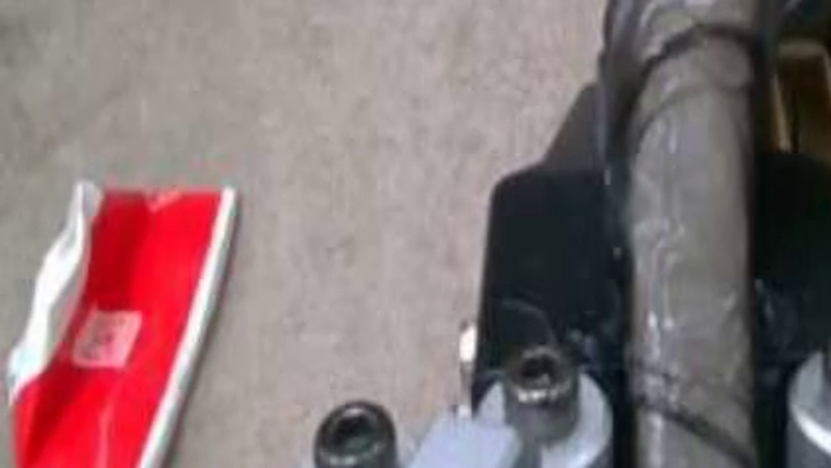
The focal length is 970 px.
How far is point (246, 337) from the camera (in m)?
0.54
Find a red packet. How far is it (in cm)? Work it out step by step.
Pixel: (103, 358)
Edges: (29, 310), (195, 367)
Size in the image = √((195 − 29)² + (367 − 310)²) = 176 px
Actual size ≈ 8.4 cm
Depth = focal length × actual size ÷ size in the image = 970 × 8.4 ÷ 176 = 46.3 cm
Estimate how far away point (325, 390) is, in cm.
52.1
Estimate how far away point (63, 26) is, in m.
0.64
